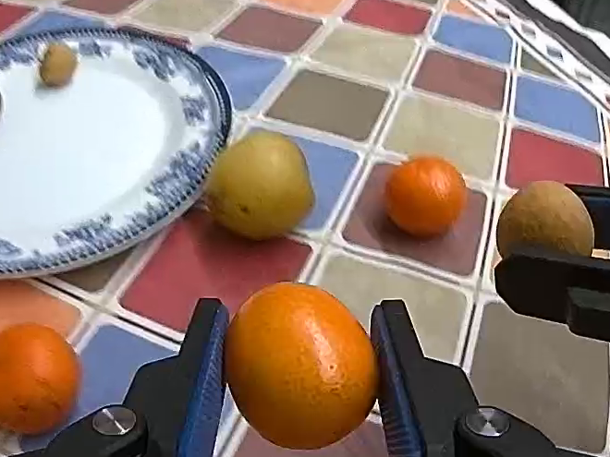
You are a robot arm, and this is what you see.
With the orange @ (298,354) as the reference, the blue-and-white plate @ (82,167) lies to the left in the picture.
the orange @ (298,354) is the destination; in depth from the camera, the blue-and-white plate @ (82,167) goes closer
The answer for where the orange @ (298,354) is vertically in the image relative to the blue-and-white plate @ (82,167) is down.
